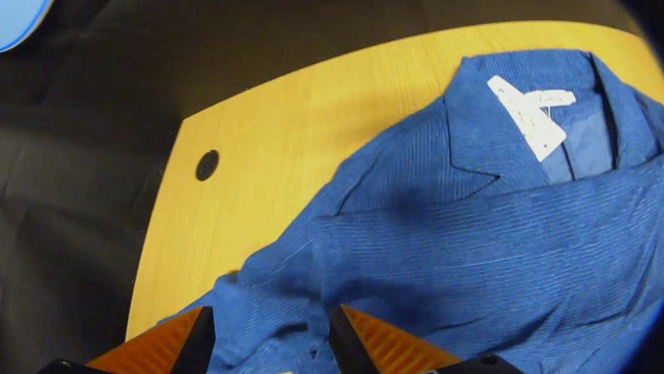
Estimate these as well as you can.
From the camera's viewpoint, the closer of the spot at column 385, row 334 and the spot at column 156, row 20 is the spot at column 385, row 334.
From the camera's viewpoint, the closer of the spot at column 88, row 316 and the spot at column 461, row 321 is the spot at column 461, row 321.
From the camera's viewpoint, the closer of the spot at column 349, row 294 and the spot at column 77, row 231 is the spot at column 349, row 294.
The straight-line distance between the spot at column 156, row 20 and the spot at column 439, row 55 is 31.4 centimetres.
The spot at column 77, row 231 and the spot at column 385, row 334 are 63.6 centimetres apart.
The depth of the spot at column 439, row 55 is 27.6 centimetres.
